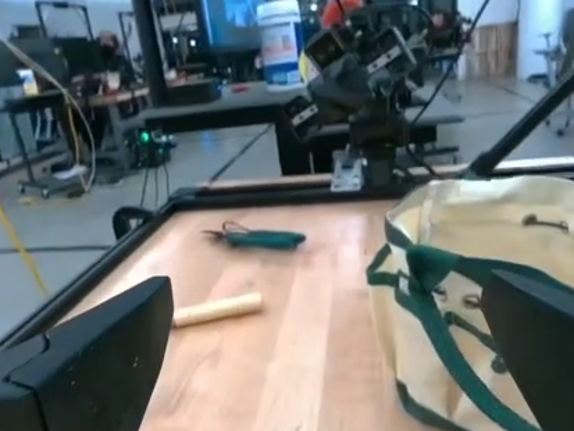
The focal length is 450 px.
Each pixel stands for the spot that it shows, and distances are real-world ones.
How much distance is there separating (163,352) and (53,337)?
3.2 cm

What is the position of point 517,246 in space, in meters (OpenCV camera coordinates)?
(0.166, 0.022, 0.323)

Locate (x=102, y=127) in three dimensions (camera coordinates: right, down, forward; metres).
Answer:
(-1.974, -0.942, 4.748)

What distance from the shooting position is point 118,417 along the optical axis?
0.265 feet

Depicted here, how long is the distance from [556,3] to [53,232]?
5598 mm

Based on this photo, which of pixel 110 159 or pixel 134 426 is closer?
pixel 134 426

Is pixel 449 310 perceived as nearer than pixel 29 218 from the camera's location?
Yes

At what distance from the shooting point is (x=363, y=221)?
26.18 inches

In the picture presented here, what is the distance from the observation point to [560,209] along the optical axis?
0.991ft

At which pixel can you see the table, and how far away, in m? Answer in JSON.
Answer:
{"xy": [231, 387], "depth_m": 0.369}

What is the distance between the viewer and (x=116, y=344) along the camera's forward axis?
0.079 metres

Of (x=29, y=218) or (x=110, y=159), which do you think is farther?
(x=110, y=159)

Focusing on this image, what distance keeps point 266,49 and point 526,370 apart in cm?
116.2

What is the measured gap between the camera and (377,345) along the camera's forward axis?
39.6cm

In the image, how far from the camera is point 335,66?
0.560 metres

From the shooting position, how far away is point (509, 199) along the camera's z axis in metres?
0.317

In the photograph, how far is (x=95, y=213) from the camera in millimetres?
3720

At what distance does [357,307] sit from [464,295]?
230mm
